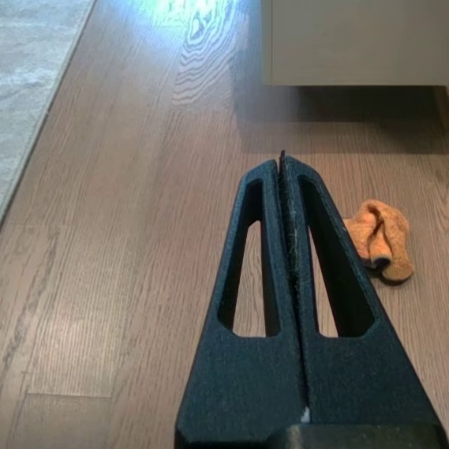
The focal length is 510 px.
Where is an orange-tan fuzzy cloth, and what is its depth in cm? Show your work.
Location: (379, 225)
Opposite edges: (364, 201), (404, 280)
Size in pixels = √((404 − 364)² + (280 − 201)²) = 89 px
True size ≈ 13.9 cm
Distance = focal length × true size / size in pixels = 510 × 13.9 / 89 = 79.7 cm
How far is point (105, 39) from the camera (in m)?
1.275
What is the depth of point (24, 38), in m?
1.285
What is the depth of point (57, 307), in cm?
81.9
